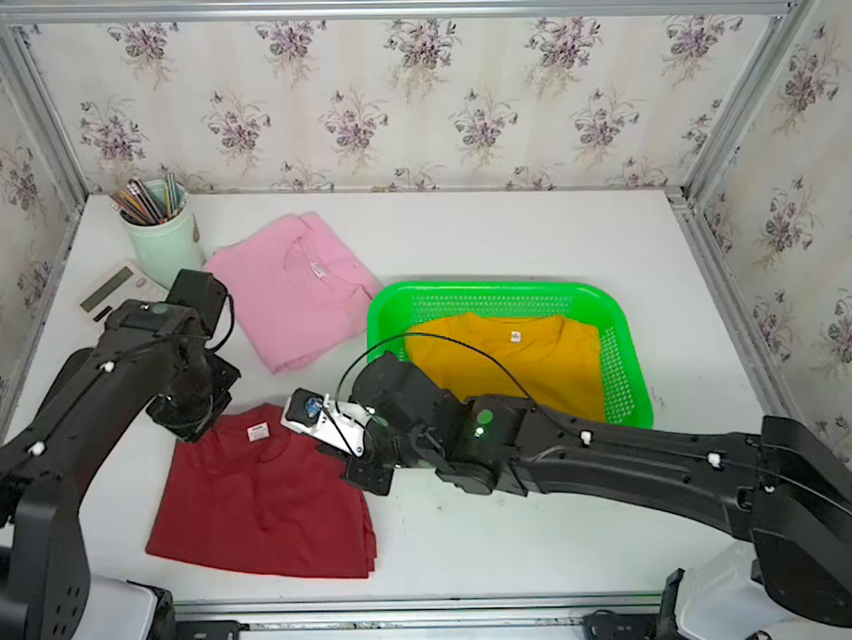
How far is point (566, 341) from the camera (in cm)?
96.8
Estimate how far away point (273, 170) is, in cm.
123.5
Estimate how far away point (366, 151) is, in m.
1.213
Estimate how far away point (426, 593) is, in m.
0.794
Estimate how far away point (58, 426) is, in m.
0.482
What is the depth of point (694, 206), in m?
1.274
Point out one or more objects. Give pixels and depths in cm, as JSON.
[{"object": "coloured pencils bunch", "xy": [137, 204], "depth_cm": 102.5}]
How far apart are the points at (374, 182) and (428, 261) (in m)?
0.220
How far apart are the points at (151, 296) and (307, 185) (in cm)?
37.2
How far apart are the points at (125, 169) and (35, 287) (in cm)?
26.8
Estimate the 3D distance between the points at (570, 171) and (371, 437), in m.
0.774
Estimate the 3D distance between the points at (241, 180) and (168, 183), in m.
0.234
